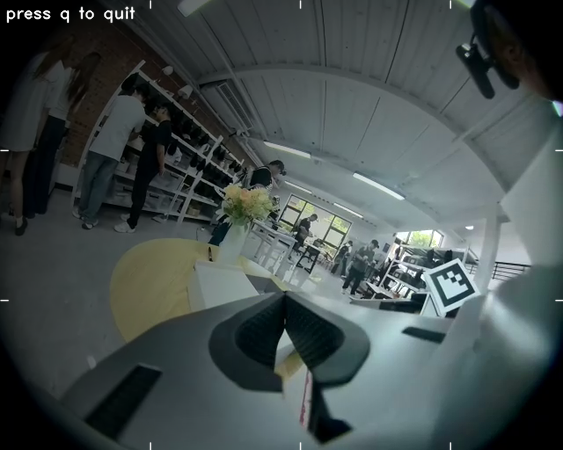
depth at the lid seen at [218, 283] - 0.25 m
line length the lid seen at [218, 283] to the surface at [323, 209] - 4.83 m
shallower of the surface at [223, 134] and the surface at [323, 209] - the surface at [223, 134]
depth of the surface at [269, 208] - 0.45 m
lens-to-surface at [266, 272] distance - 0.62 m
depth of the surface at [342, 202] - 4.46 m
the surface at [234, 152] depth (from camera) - 3.41 m
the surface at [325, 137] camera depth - 2.30 m
